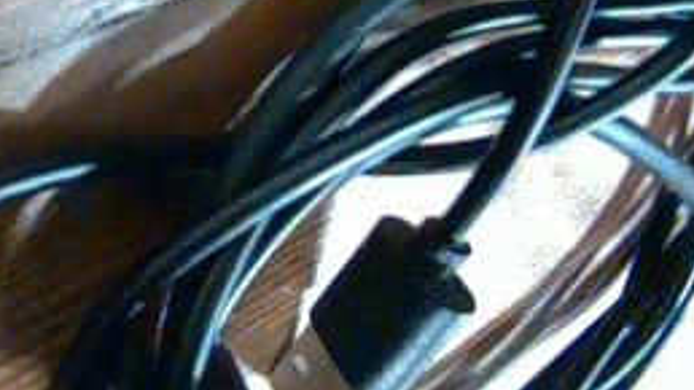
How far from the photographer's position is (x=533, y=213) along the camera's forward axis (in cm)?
14.1

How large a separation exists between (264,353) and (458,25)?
4.7 cm

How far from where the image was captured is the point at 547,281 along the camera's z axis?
0.507ft

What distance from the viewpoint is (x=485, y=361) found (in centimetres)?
15.6

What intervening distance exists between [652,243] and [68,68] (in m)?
0.119

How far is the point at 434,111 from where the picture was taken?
0.094m

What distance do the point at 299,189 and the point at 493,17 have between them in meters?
0.031

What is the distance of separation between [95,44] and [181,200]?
0.072 ft

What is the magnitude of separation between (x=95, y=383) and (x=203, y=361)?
0.012m

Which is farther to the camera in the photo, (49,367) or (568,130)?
(568,130)

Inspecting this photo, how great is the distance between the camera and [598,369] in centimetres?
16.1

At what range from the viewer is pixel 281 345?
0.374ft

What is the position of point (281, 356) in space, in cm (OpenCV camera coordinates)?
(-0.9, 2.0, 11.4)

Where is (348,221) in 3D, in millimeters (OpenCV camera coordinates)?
(0, 3, 109)

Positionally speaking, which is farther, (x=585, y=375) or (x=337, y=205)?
(x=585, y=375)

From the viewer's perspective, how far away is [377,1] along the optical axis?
0.294 ft

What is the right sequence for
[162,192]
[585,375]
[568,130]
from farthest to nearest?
[585,375], [568,130], [162,192]

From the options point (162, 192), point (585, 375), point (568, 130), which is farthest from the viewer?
point (585, 375)

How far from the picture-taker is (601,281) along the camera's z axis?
168mm

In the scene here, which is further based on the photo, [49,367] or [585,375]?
[585,375]

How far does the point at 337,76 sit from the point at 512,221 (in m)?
0.055

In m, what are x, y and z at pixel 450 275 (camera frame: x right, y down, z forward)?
(0.011, 0.009, 0.101)

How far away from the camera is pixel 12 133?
0.237 ft
